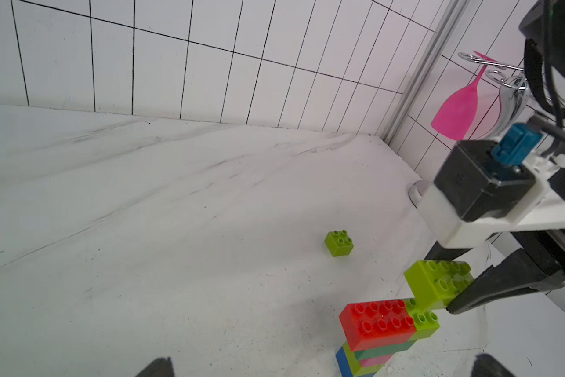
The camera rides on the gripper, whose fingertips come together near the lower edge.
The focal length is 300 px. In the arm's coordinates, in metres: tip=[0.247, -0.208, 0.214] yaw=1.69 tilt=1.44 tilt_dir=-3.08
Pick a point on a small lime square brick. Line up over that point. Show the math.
Small lime square brick: at (339, 243)
Going straight down, the gripper lands: below the picture
Gap right in the picture ≈ 0.110 m
Gap up in the picture ≈ 0.269 m
Picture right, in the arm's axes = (cos(yaw), sin(yaw)) = (cos(1.69), sin(1.69)) = (-0.119, 0.993)
Picture up, in the arm's axes = (-sin(yaw), cos(yaw)) = (-0.993, -0.119)
Move = gap right × picture right + gap up × picture up = 0.110 × (-0.119, 0.993) + 0.269 × (-0.993, -0.119) = (-0.280, 0.077) m
New position = tip + move = (0.247, -0.208) + (-0.280, 0.077) = (-0.033, -0.131) m
Length of the move = √((-0.280)² + 0.077²) = 0.290 m
Lined up to begin with (within 0.02 m)? 0.290 ≥ 0.02, so no
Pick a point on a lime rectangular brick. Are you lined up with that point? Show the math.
Lime rectangular brick: at (439, 281)
Going straight down, the gripper lands: below the picture
Gap right in the picture ≈ 0.118 m
Gap up in the picture ≈ 0.103 m
Picture right, in the arm's axes = (cos(yaw), sin(yaw)) = (cos(1.69), sin(1.69)) = (-0.119, 0.993)
Picture up, in the arm's axes = (-sin(yaw), cos(yaw)) = (-0.993, -0.119)
Move = gap right × picture right + gap up × picture up = 0.118 × (-0.119, 0.993) + 0.103 × (-0.993, -0.119) = (-0.116, 0.105) m
New position = tip + move = (0.247, -0.208) + (-0.116, 0.105) = (0.131, -0.103) m
Length of the move = √((-0.116)² + 0.105²) = 0.156 m
Lined up (within 0.02 m)? 0.156 ≥ 0.02, so no
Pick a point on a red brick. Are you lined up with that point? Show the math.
Red brick: at (378, 323)
Going straight down, the gripper lands: below the picture
Gap right in the picture ≈ 0.101 m
Gap up in the picture ≈ 0.104 m
Picture right, in the arm's axes = (cos(yaw), sin(yaw)) = (cos(1.69), sin(1.69)) = (-0.119, 0.993)
Picture up, in the arm's axes = (-sin(yaw), cos(yaw)) = (-0.993, -0.119)
Move = gap right × picture right + gap up × picture up = 0.101 × (-0.119, 0.993) + 0.104 × (-0.993, -0.119) = (-0.115, 0.088) m
New position = tip + move = (0.247, -0.208) + (-0.115, 0.088) = (0.132, -0.120) m
Length of the move = √((-0.115)² + 0.088²) = 0.145 m
Lined up (within 0.02 m)? 0.145 ≥ 0.02, so no
